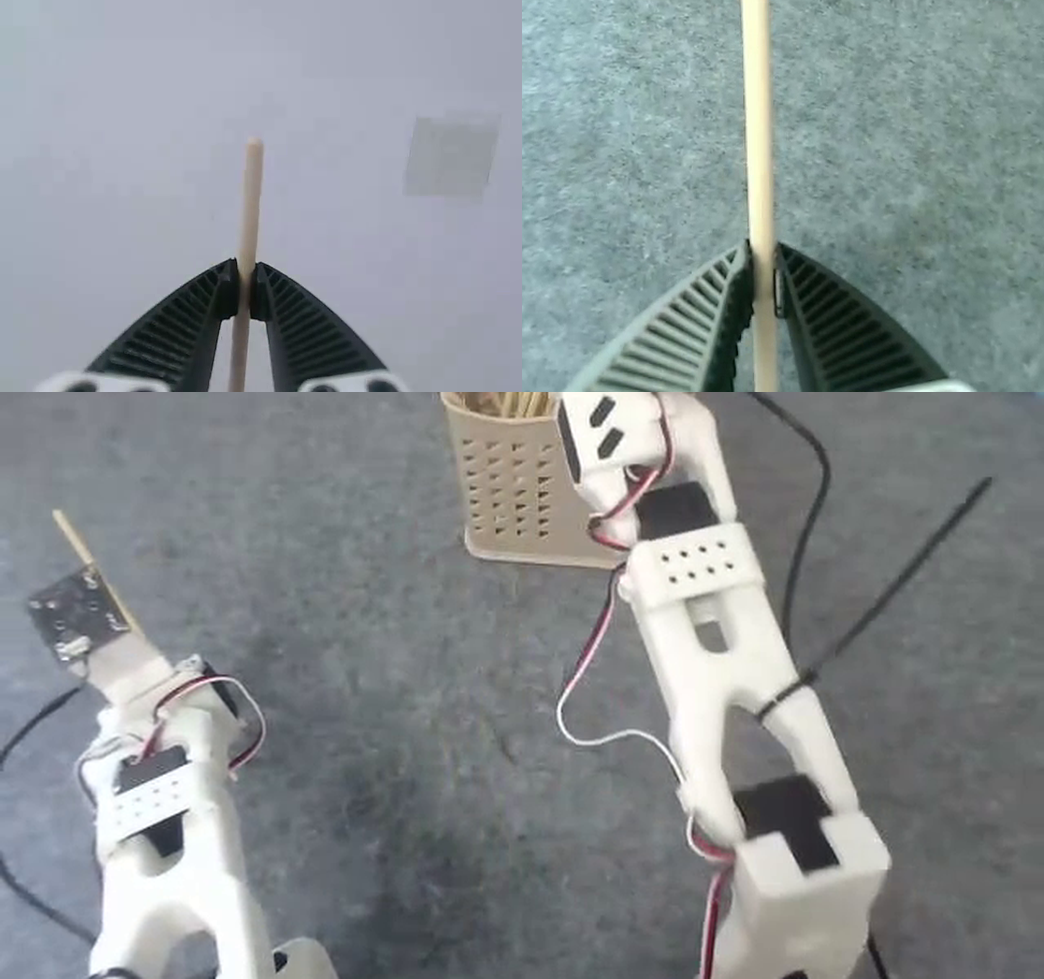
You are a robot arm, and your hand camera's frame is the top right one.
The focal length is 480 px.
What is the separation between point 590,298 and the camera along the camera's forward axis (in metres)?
0.165

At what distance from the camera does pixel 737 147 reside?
18.4 cm

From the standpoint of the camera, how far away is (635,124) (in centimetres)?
18.6

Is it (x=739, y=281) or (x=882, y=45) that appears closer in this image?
(x=739, y=281)

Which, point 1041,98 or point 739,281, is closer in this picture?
point 739,281

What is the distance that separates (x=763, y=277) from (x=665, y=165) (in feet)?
0.242

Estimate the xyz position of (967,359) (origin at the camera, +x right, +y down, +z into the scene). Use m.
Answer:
(0.063, 0.055, 0.162)

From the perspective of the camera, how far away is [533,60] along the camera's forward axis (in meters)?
0.192

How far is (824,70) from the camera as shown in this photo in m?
0.196

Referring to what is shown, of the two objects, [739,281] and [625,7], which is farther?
[625,7]

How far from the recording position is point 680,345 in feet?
0.307

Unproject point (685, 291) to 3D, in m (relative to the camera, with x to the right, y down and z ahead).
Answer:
(-0.022, 0.021, 0.108)

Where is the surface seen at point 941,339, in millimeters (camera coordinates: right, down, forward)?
(54, 49, 164)

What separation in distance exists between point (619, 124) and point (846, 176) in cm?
8.7

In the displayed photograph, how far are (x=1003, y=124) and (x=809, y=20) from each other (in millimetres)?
91

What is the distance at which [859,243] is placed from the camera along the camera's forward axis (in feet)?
0.566

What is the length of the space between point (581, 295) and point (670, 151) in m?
0.058

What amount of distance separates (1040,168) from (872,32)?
0.087 meters

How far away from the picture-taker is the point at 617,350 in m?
0.093

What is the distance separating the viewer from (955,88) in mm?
195

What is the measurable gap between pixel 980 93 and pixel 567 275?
0.169 m
